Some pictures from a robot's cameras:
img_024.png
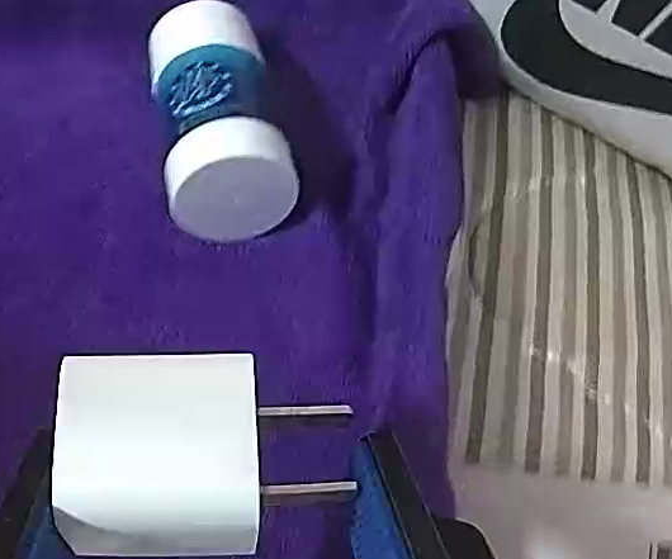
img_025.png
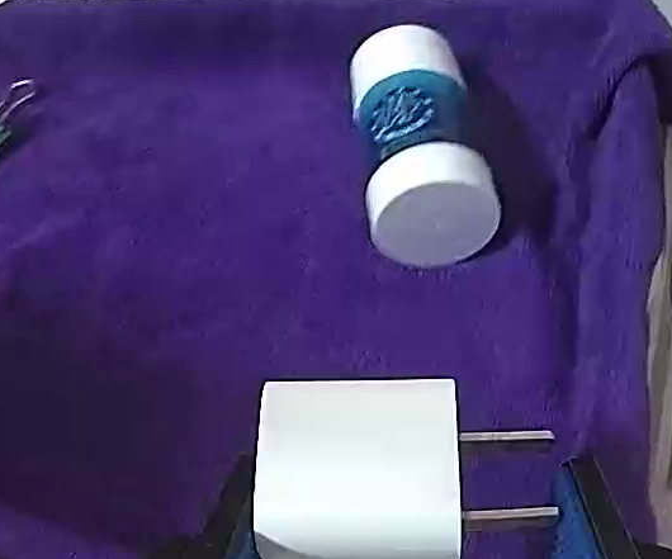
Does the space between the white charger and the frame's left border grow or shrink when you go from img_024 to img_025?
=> Grow
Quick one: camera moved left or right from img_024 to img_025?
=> Left
